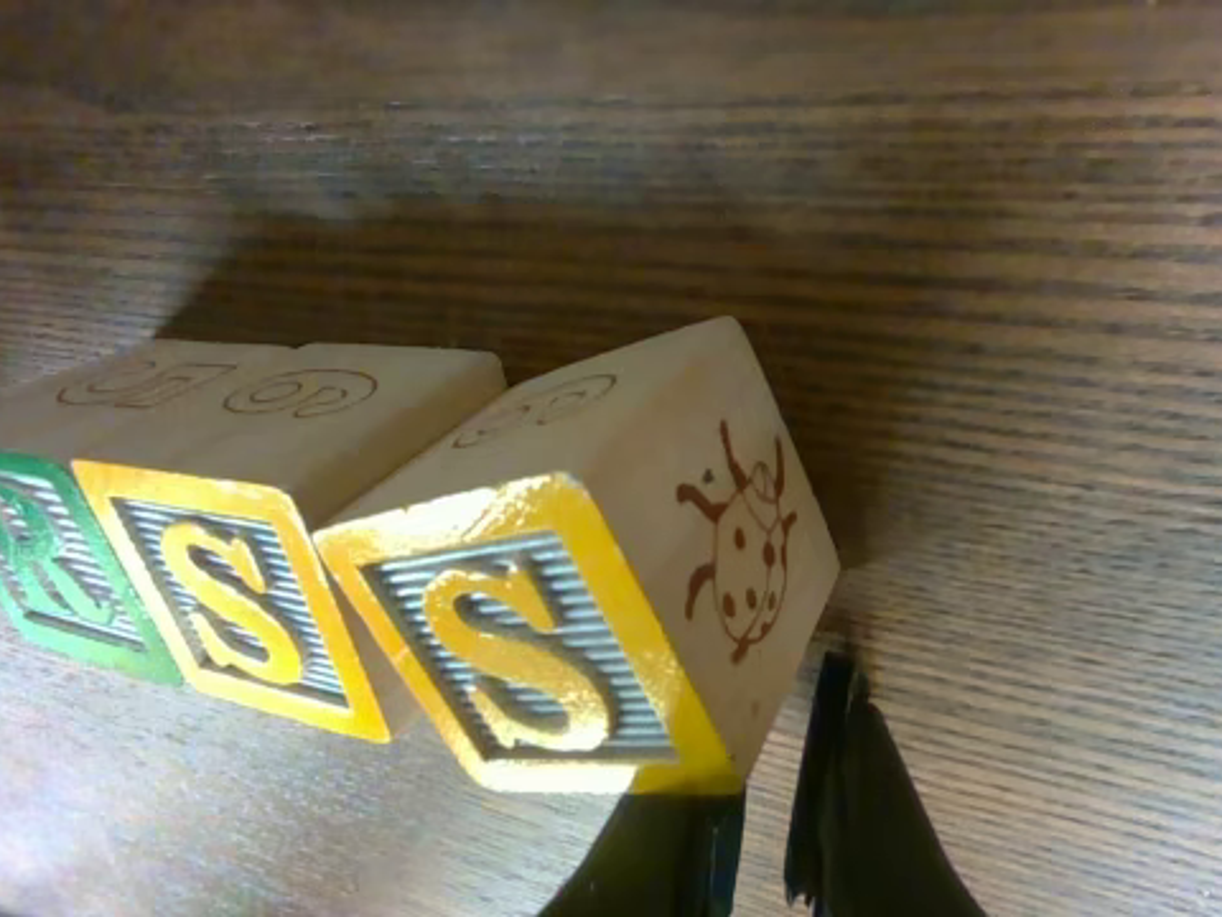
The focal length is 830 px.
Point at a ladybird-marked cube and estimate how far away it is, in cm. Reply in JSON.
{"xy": [581, 564], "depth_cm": 6.0}
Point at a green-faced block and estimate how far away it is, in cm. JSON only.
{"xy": [8, 497], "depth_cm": 8.4}
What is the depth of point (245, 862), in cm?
19.5
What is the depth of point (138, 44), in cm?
9.1
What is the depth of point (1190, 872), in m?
0.091
